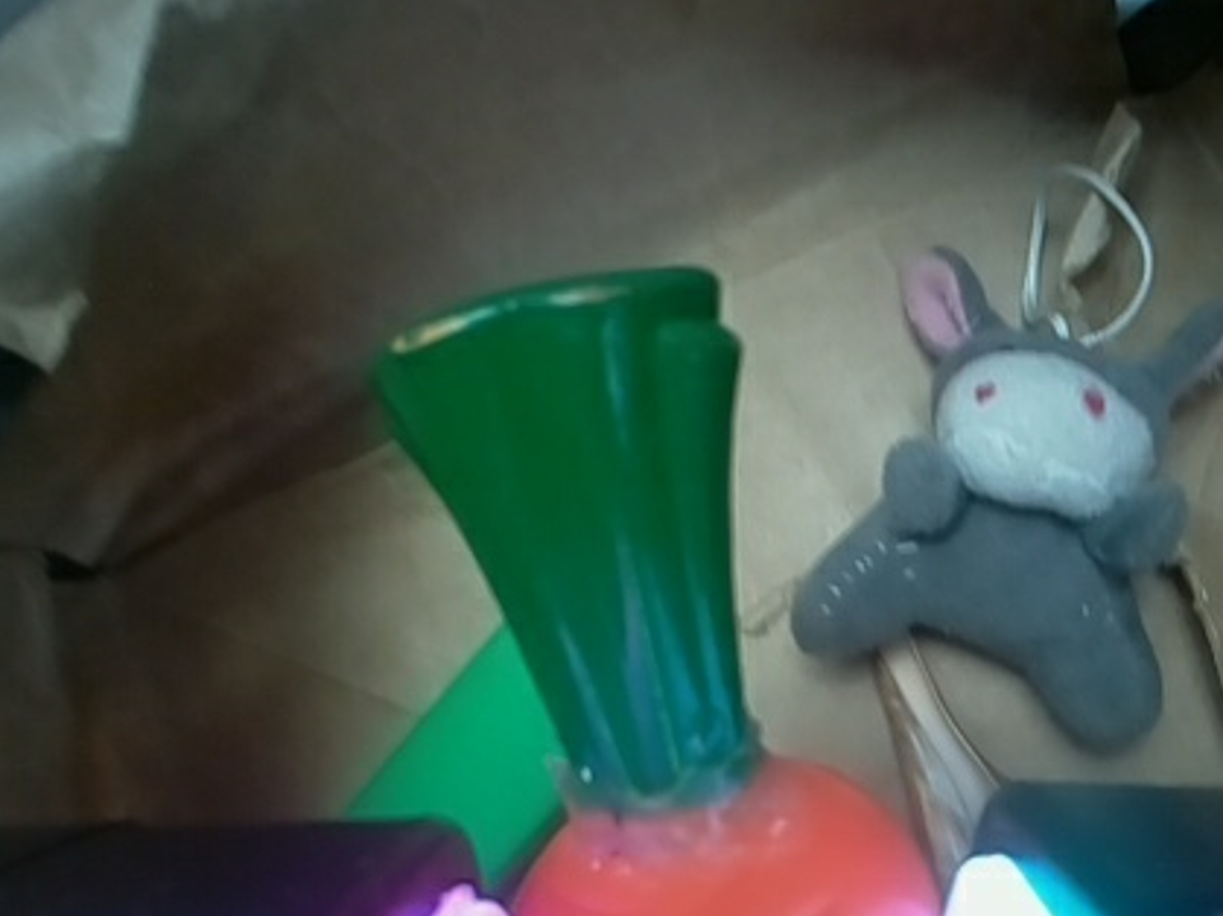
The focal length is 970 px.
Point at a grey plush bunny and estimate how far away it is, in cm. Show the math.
Pixel: (1008, 535)
Opposite edges: (885, 466), (1181, 533)
Size in pixels = sqrt((1181 - 885)^2 + (533 - 466)^2) = 303 px
True size: about 4.7 cm
Depth = focal length * true size / size in pixels = 970 * 4.7 / 303 = 15.0 cm
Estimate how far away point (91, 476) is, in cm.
17.2
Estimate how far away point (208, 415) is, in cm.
18.3
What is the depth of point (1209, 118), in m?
0.175
